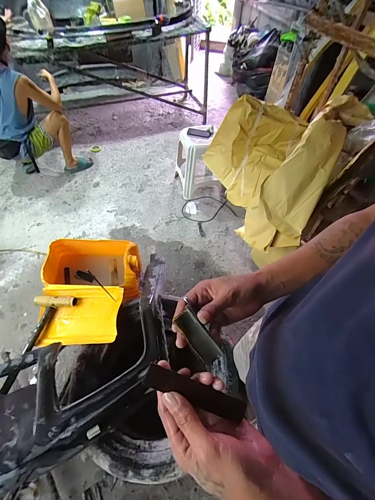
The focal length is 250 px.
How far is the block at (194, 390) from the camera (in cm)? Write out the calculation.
Edges: (146, 371), (245, 413)
Actual span ≈ 11.9 cm
Span in pixels = √((245 - 146)² + (413 - 371)²) = 108 px
Depth = focal length · actual span / span in pixels = 250 · 11.9 / 108 = 27.5 cm
